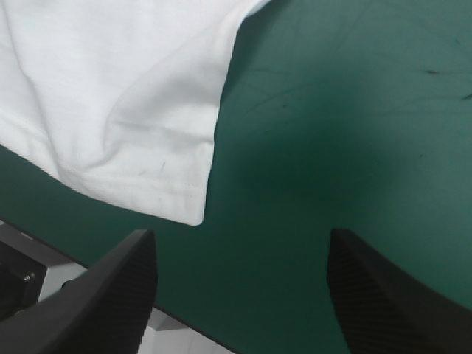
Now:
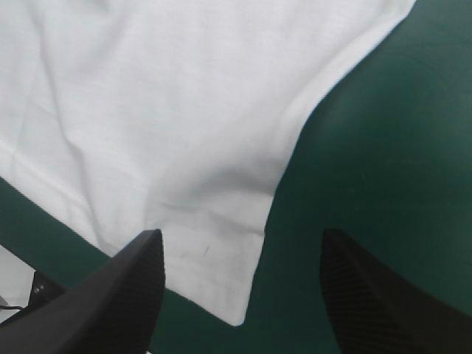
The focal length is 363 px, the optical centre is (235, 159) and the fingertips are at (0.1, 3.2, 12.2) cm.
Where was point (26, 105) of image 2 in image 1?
out of view
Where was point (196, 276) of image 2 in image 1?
[155, 191]
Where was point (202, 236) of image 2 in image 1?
[158, 153]
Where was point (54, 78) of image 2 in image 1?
[7, 11]
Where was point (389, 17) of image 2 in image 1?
out of view
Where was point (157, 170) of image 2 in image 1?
[112, 96]
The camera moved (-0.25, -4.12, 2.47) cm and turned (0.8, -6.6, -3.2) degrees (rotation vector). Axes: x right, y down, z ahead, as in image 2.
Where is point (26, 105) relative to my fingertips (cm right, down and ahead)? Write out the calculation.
Same point in image 1: out of view, so can't triangulate
Estimated depth ≈ 20.9 cm
Right of the camera ≈ -11.8 cm
Down from the camera ≈ -3.1 cm
From the fingertips = (right, down, depth) - fingertips = (-11.8, -3.1, 20.9) - (0.1, 3.2, 12.2) = (-11.9, -6.3, 8.7) cm
Between the fingers? no
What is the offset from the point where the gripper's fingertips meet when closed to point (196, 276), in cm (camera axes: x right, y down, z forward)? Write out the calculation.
Same point in image 1: (155, 191)
Lens distortion: small
Without the rotation = (155, 191) rotated by (-0.8, 6.6, 3.2) degrees = (196, 192)
Parallax in y = 192 - 276 = -84 px
Pixels from centre = 192 - 159 = 33 px
Depth = (focal length × move down - pixels from centre × move ahead) / parallax = (363 × (-4.12) - 33 × 2.47) / (-84) = (-1495.56 - 81.51) / (-84) = -1577.07 / (-84) = 18.8 cm
Right of the camera = (x - centre x) × depth / focal length = (196 - 235) × 18.8 / 363 = -2.0 cm
Down from the camera = (y - centre y) × depth / focal length = (276 - 159) × 18.8 / 363 = 6.1 cm
From the fingertips = (right, down, depth) - fingertips = (-2.0, 6.1, 18.8) - (0.1, 3.2, 12.2) = (-2.1, 2.9, 6.6) cm
Between the fingers? no
